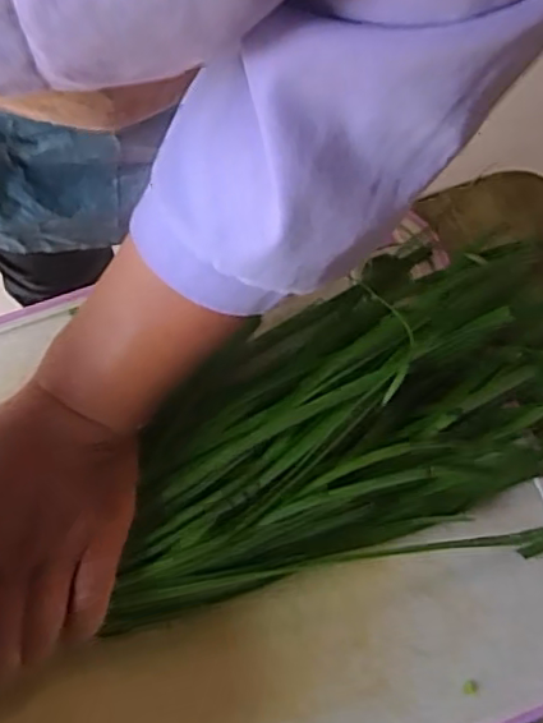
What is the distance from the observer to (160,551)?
1.129ft

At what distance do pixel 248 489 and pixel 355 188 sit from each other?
162mm

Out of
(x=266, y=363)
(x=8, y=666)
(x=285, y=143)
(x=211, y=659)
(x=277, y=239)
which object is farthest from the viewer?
(x=266, y=363)

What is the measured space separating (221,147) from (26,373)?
189mm

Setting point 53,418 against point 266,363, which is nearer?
point 53,418

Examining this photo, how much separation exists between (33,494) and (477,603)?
0.210 metres

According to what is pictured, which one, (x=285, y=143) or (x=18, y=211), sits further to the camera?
(x=18, y=211)

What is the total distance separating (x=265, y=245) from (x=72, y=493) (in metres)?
0.151

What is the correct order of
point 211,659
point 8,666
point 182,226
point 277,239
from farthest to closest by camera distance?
point 211,659 → point 8,666 → point 182,226 → point 277,239

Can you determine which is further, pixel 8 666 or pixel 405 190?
pixel 8 666

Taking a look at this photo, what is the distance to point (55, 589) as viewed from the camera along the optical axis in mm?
322

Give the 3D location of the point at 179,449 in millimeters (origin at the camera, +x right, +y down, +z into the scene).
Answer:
(-45, 42, 367)

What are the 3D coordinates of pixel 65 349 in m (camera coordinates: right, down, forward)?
(-0.091, -0.005, 0.334)

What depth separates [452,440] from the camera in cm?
37.4

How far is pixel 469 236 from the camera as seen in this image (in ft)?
1.393

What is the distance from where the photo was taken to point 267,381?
38.2cm

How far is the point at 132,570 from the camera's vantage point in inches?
13.43

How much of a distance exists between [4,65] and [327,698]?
0.293 metres

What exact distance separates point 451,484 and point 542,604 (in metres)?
0.070

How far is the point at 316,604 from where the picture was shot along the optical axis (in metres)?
0.362

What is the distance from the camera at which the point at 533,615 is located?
360mm

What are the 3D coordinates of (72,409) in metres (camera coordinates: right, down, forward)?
(-0.088, 0.021, 0.333)

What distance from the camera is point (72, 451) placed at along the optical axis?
333 mm
